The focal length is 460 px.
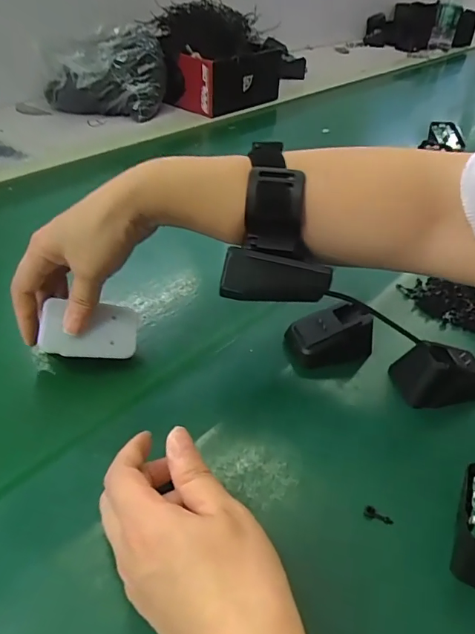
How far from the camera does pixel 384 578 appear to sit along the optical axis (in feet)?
0.90

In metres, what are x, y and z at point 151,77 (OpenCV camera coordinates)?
(-0.134, -0.373, 0.713)

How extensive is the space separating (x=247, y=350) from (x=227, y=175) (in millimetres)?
148

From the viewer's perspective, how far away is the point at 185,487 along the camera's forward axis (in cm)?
22.4

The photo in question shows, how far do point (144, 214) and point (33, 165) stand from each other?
39.1 cm

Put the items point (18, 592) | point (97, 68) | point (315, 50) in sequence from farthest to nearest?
point (315, 50), point (97, 68), point (18, 592)

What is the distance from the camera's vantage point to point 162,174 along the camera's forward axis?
29.3 centimetres

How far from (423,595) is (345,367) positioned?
163 millimetres

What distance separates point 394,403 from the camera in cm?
37.3

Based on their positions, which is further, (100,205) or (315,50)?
(315,50)

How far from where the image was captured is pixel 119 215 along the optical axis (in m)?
0.29

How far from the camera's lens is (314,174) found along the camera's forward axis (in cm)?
28.1

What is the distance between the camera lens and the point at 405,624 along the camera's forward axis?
25.9 cm

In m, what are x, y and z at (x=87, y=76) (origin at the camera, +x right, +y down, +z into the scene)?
(-0.220, -0.354, 0.674)

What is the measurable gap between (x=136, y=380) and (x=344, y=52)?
120.1cm

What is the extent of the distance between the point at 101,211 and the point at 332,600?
276mm

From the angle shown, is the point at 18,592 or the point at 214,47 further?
the point at 214,47

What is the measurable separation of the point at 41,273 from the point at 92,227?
57mm

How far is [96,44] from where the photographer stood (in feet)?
2.29

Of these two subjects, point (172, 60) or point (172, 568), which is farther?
point (172, 60)

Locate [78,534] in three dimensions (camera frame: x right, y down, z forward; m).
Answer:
(-0.088, 0.120, 0.253)

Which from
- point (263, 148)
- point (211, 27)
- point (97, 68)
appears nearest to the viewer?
point (263, 148)

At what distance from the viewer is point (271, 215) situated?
288mm
